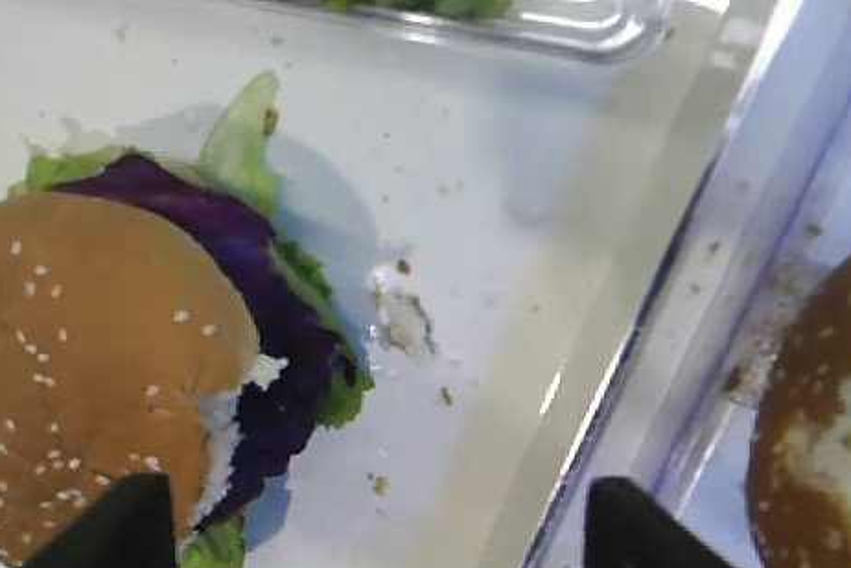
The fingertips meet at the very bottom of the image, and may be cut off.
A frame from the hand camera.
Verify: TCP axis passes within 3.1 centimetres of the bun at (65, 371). no
